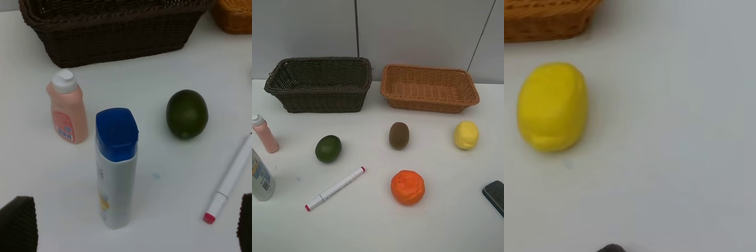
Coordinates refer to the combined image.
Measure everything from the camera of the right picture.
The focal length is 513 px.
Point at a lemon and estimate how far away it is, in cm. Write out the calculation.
Position in the image: (553, 106)
Opposite edges: (552, 62), (552, 152)
Apparent span = 152 - 62 = 90 px
True span ≈ 7.9 cm
Depth = focal length · true span / apparent span = 513 · 7.9 / 90 = 45.0 cm
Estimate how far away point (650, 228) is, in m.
0.402
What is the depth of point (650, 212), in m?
0.411
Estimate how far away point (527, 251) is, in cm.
39.7
